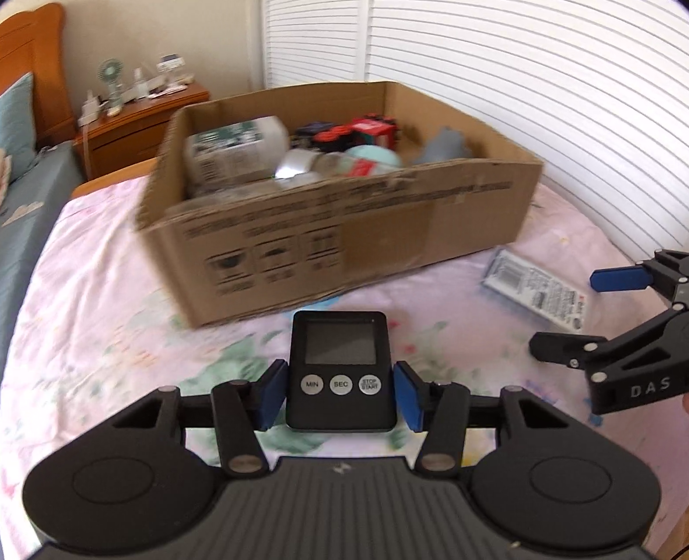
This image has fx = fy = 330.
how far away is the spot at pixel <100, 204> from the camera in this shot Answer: 10.9 inches
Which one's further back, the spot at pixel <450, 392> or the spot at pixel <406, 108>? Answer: the spot at pixel <406, 108>
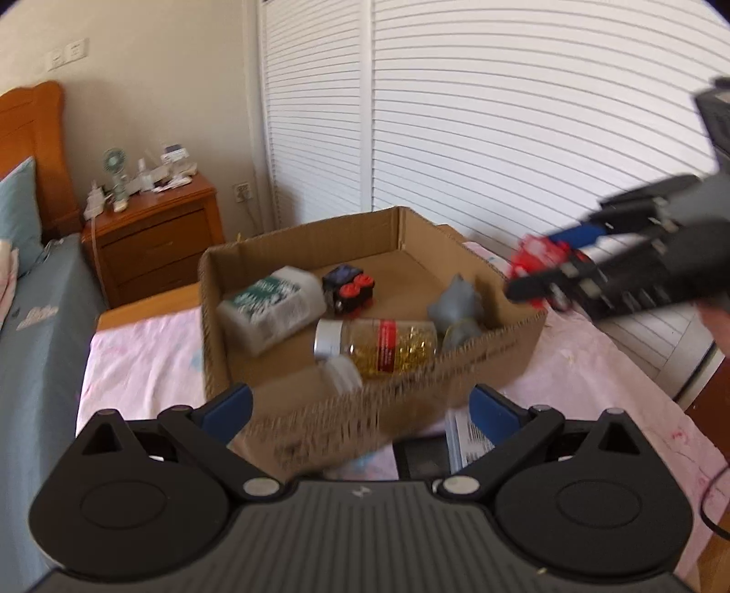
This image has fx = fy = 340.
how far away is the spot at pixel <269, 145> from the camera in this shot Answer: 51.3 inches
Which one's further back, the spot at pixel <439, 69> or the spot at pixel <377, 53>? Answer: the spot at pixel <377, 53>
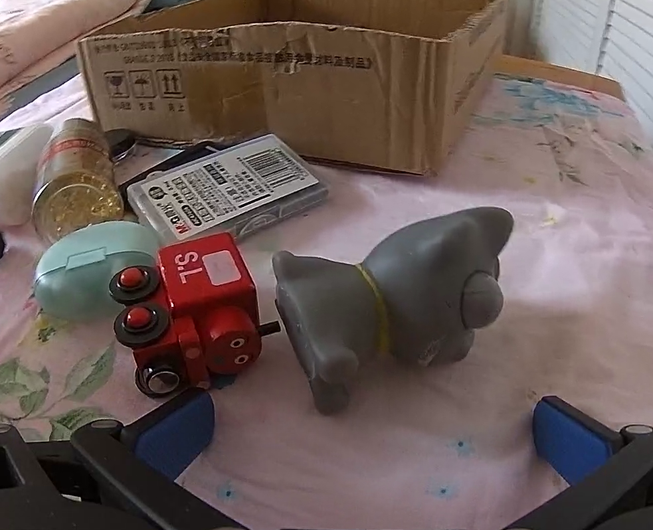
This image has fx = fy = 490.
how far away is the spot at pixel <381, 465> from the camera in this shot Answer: 5.2 inches
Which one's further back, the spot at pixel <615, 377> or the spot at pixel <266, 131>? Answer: the spot at pixel <266, 131>
